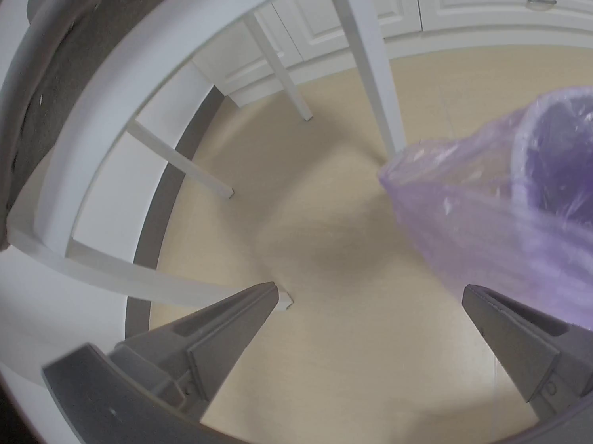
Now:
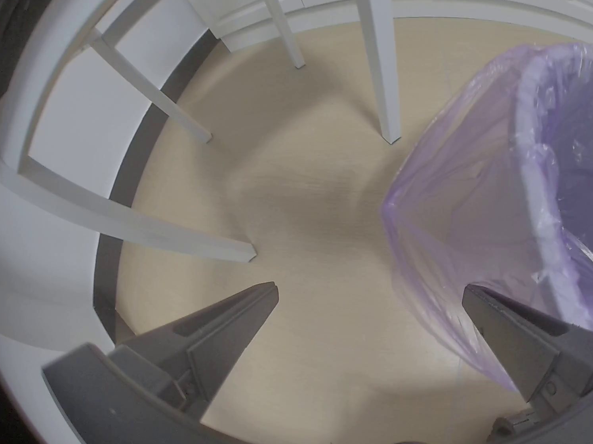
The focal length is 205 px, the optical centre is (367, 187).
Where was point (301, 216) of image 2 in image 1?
[331, 262]
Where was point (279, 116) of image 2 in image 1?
[297, 168]
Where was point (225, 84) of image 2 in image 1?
[238, 139]
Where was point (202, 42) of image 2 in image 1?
[210, 99]
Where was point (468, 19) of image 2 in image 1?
[455, 49]
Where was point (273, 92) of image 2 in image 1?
[287, 145]
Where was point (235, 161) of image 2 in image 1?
[260, 215]
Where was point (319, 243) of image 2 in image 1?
[351, 285]
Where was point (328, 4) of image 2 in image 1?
[326, 55]
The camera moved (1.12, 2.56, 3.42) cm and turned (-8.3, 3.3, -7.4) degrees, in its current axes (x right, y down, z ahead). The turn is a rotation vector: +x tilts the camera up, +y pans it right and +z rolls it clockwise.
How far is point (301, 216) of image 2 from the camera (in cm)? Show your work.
Same point in image 1: (331, 262)
Lens distortion: small
Corrected for the turn = (331, 262) rotated by (8.3, -3.3, 7.4) degrees = (313, 225)
Disparity in x = 313 − 301 = 12 px
Pixels from centre = 313 − 367 = -54 px
Depth = (focal length × move right − pixels from centre × move ahead) / disparity = (205 × 1.12 − (-54) × 3.42) / 12 = (229.6 − (-184.68)) / 12 = 414.28 / 12 = 34.5 cm
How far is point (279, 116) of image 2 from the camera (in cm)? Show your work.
Same point in image 1: (297, 168)
Lens distortion: too large to triangulate
Depth ≈ 44.5 cm
